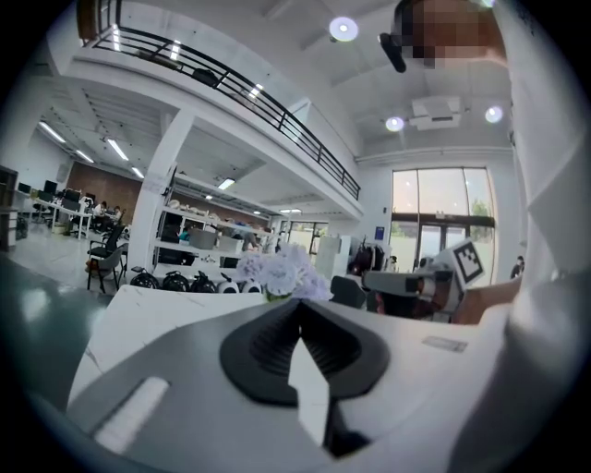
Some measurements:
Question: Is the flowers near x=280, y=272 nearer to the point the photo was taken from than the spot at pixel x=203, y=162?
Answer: Yes.

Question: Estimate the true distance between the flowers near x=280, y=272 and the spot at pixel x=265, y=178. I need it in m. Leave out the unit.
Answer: 3.46

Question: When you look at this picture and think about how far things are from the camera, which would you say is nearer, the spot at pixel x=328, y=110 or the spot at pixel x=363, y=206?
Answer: spot at pixel x=328, y=110

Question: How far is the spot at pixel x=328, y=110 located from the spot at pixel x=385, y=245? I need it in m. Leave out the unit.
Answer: 4.46

